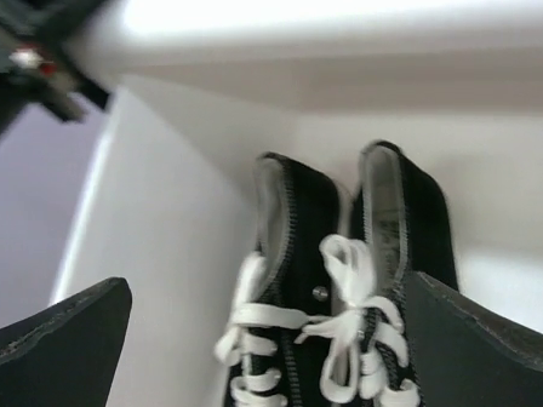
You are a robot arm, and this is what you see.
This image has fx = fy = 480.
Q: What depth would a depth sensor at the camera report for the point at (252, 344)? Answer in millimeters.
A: 267mm
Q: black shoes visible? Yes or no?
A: yes
